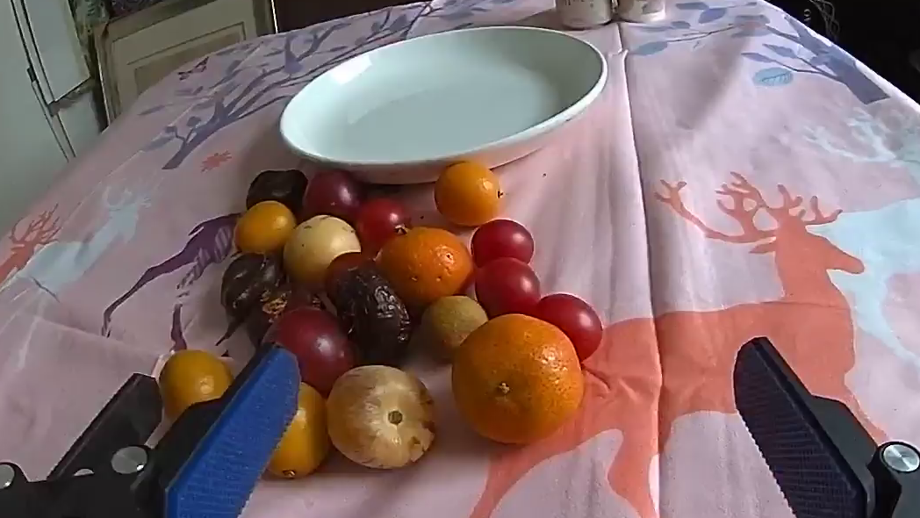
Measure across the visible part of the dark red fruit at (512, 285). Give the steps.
Actual size: about 2.9 cm
Edge pixels: (474, 288), (539, 284)
Apparent size = sqrt((539 - 474)^2 + (288 - 284)^2) = 65 px
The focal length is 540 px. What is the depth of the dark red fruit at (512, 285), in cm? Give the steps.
Distance = focal length * actual size / apparent size = 540 * 2.9 / 65 = 24.1 cm
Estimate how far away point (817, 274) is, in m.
0.23
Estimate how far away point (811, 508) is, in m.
0.07
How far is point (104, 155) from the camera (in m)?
0.50
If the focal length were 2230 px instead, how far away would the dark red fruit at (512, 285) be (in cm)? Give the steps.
Distance = focal length * actual size / apparent size = 2230 * 2.9 / 65 = 99.5 cm
